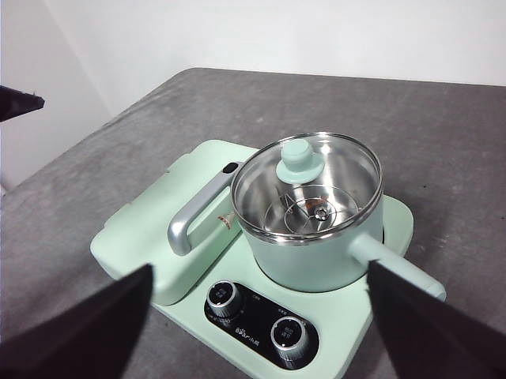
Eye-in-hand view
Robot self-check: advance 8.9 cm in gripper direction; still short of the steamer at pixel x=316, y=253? Yes
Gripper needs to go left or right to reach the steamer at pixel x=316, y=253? Right
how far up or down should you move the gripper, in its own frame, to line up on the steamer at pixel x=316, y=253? Down by 10.0 cm
